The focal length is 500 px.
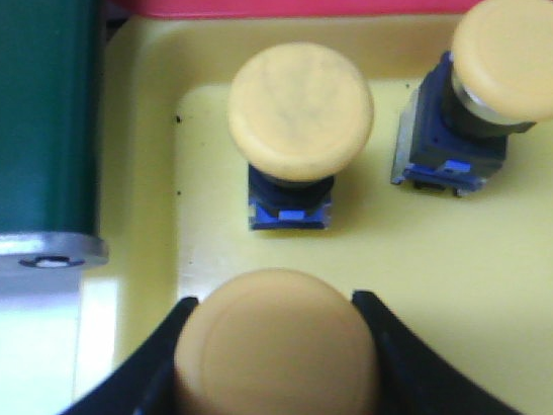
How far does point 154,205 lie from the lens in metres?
0.181

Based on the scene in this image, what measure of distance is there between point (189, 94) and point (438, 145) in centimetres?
10.3

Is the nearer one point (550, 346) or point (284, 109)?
point (284, 109)

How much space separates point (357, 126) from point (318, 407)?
0.226ft

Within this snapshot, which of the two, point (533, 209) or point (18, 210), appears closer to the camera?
point (18, 210)

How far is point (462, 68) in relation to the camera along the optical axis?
0.132 metres

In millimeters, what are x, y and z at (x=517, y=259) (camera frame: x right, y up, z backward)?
(94, -20, -196)

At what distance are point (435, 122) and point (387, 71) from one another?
2.15 inches

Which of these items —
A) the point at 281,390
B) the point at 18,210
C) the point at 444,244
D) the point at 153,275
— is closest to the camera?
the point at 281,390

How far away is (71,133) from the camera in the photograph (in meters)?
0.132

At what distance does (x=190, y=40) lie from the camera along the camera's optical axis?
18.9 cm

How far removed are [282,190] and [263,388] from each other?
84 millimetres

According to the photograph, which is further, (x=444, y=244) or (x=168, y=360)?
(x=444, y=244)

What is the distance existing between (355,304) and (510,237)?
11.7cm

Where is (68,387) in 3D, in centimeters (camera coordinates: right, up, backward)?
(-7.3, -6.3, -17.8)

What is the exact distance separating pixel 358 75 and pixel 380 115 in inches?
3.37

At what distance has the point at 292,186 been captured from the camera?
0.155 m

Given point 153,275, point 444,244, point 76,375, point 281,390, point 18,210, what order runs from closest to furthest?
1. point 281,390
2. point 18,210
3. point 76,375
4. point 153,275
5. point 444,244

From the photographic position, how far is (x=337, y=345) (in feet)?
0.284

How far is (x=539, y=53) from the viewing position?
0.132 meters

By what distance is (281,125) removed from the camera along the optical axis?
12.3 cm

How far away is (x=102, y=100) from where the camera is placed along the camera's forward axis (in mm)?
146

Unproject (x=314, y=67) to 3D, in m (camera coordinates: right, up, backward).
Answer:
(0.010, 0.036, -0.128)
